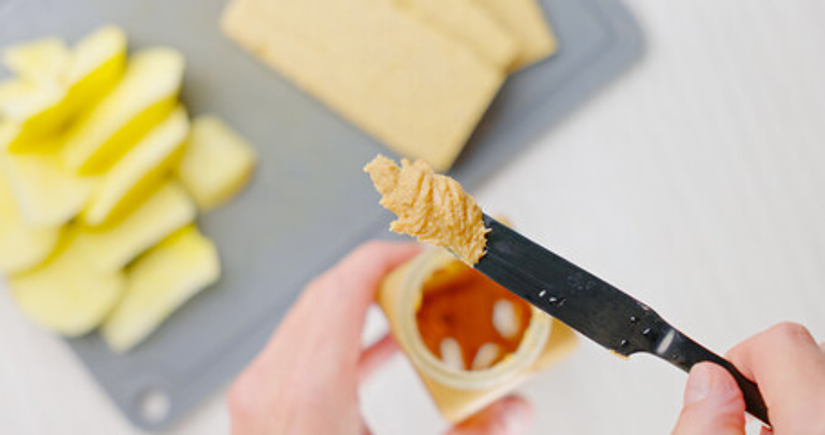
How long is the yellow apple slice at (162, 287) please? 7.3 centimetres
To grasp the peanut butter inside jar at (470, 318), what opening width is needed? 4.6 centimetres
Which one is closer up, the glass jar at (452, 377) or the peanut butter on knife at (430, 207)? the peanut butter on knife
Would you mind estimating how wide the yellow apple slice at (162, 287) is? 3.1 centimetres
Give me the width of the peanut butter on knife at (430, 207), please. 2.2 centimetres
